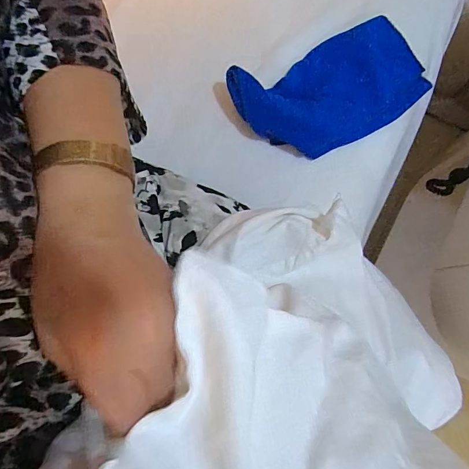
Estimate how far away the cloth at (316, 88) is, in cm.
51.1
